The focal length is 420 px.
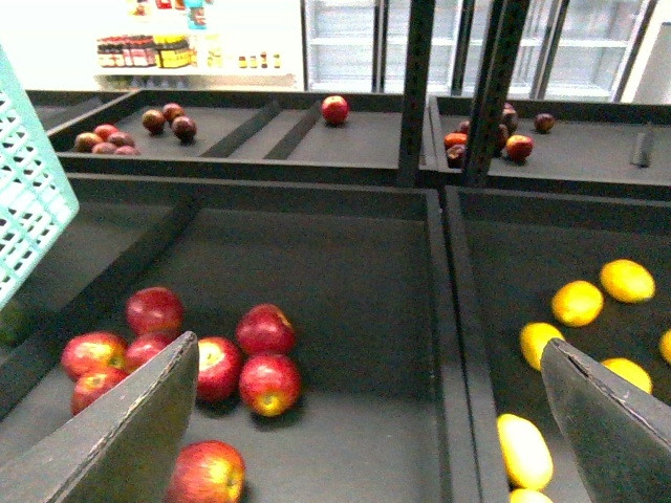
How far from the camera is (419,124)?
35.30 inches

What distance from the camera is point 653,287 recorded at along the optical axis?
699 mm

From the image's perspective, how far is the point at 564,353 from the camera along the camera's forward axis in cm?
9.2

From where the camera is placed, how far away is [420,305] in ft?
2.361

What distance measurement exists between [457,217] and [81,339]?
2.226 ft

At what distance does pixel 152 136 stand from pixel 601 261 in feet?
4.467

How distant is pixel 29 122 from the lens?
1.544ft

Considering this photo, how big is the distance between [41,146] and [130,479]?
54.8 cm

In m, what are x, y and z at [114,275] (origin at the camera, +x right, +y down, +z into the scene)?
(-0.389, 0.033, 0.730)

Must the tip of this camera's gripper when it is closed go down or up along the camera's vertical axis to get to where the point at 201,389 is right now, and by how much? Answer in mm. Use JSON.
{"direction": "down", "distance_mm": 146}

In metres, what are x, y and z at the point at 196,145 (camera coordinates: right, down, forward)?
(-0.441, -0.353, 1.319)

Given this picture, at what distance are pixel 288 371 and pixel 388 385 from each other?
146mm

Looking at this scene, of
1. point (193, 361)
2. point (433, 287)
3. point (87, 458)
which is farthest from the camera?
point (433, 287)

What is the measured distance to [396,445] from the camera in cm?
50.5

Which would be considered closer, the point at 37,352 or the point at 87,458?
the point at 87,458

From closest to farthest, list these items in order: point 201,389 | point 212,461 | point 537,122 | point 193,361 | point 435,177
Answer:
point 193,361
point 212,461
point 201,389
point 435,177
point 537,122

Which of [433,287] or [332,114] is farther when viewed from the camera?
[332,114]

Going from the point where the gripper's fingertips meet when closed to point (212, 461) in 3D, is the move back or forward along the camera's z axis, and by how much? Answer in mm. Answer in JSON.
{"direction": "forward", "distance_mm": 324}

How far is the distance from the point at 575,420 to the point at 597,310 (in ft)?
2.184

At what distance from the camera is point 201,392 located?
0.528 m

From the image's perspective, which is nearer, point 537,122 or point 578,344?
point 578,344

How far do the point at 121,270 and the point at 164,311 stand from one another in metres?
0.194

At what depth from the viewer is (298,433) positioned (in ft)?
1.685

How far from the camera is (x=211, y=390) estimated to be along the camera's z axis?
1.734 ft

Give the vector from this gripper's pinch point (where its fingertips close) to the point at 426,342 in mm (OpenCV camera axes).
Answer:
(133, 111, 549)

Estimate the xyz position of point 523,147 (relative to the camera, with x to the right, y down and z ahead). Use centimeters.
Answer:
(54.5, -31.7, 120.5)

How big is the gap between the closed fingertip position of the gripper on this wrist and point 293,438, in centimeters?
45.7
